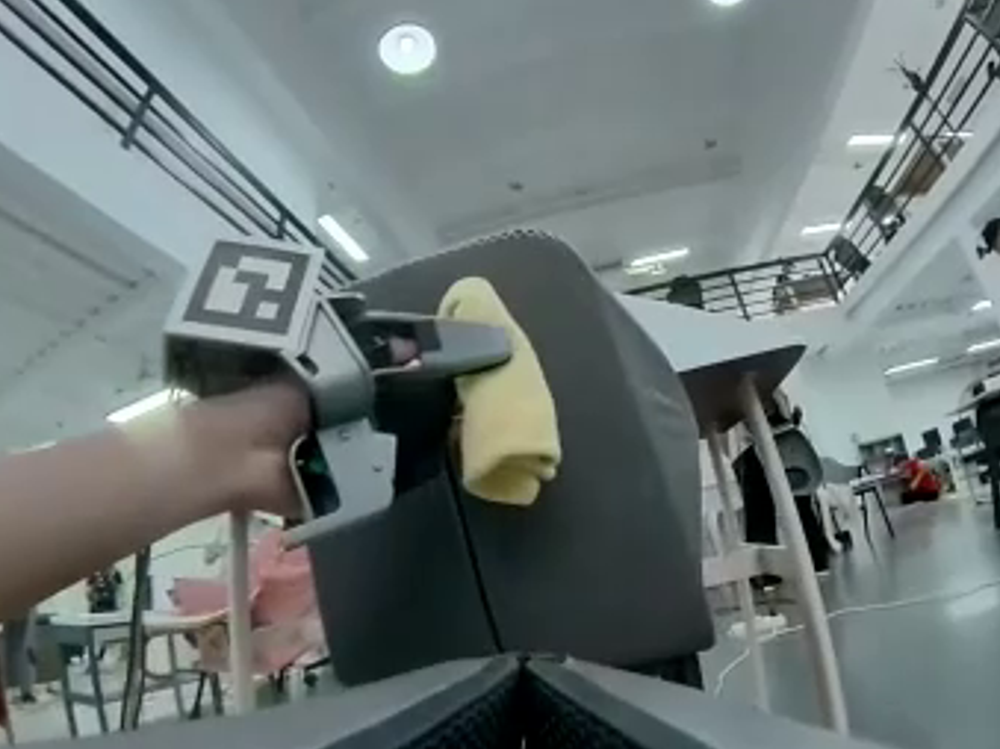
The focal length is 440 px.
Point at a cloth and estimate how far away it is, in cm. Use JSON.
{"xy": [500, 417], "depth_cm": 27.9}
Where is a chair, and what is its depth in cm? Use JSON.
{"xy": [573, 461], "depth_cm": 37.1}
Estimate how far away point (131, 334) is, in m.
2.873
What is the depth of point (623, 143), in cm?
617.9
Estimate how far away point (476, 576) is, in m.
0.382
